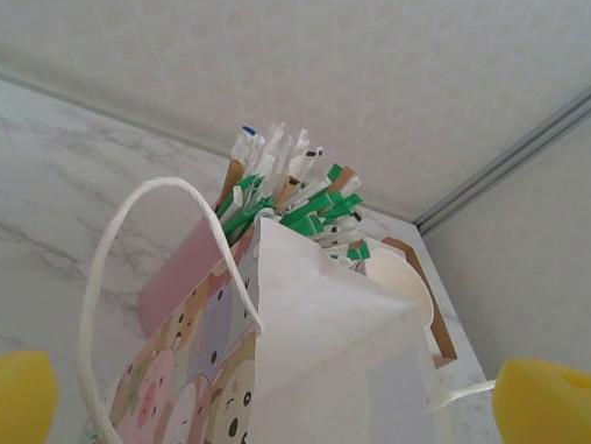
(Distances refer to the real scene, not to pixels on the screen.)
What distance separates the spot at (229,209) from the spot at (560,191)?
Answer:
29 inches
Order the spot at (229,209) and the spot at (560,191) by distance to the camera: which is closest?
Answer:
The spot at (229,209)
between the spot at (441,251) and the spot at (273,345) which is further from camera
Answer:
The spot at (441,251)
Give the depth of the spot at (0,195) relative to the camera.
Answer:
17 inches
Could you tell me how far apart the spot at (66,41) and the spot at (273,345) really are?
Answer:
18 inches
